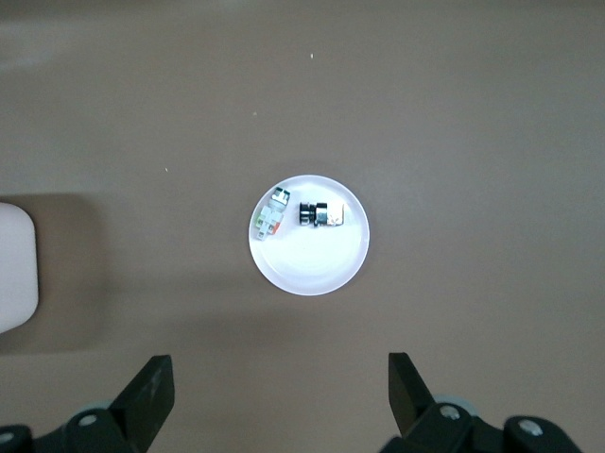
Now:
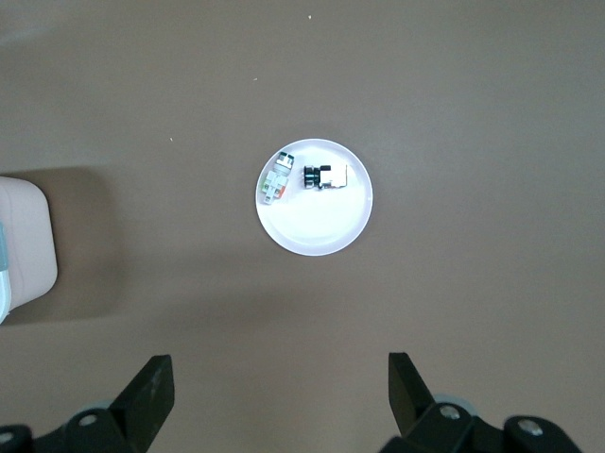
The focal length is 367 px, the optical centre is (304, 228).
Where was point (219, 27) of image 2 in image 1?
[221, 62]
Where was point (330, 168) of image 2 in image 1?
[326, 206]
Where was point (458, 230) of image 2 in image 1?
[457, 274]
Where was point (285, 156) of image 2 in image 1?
[281, 191]
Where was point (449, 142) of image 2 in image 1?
[448, 183]
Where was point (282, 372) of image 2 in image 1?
[268, 417]
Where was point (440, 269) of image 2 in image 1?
[437, 314]
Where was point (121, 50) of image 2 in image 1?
[122, 80]
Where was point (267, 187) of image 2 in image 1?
[260, 222]
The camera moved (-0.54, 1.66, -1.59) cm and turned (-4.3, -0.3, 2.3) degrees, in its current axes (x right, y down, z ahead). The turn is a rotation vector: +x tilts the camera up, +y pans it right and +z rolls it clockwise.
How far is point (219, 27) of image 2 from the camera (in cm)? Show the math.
Match in image 1: (221, 62)
Lens distortion: small
Corrected for the turn = (221, 62) rotated by (4.3, 0.3, -2.3) degrees = (213, 31)
Parallax in x = 213 - 219 = -6 px, too small to triangulate
Estimated depth ≈ 57.5 cm
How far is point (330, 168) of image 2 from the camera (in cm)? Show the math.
Match in image 1: (326, 206)
Lens distortion: small
Corrected for the turn = (326, 206) rotated by (4.3, 0.3, -2.3) degrees = (327, 177)
Parallax in y = 177 - 168 = 9 px, too small to triangulate
Estimated depth ≈ 57.8 cm
